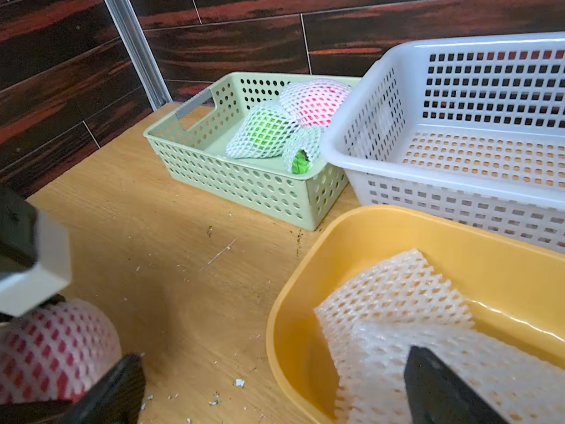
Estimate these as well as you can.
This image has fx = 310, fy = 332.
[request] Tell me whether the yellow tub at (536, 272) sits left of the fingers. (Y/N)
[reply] N
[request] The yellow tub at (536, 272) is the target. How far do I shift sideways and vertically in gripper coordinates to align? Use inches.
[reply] In the gripper frame, pointing the fingers straight at the yellow tub at (536, 272) calls for a shift of 7.1 inches right and 2.0 inches down.
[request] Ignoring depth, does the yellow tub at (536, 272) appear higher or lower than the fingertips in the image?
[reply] In the image, the yellow tub at (536, 272) appears higher than the fingertips.
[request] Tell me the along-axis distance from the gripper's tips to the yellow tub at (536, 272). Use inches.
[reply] To be level with the yellow tub at (536, 272), the gripper must still advance 4.1 inches.
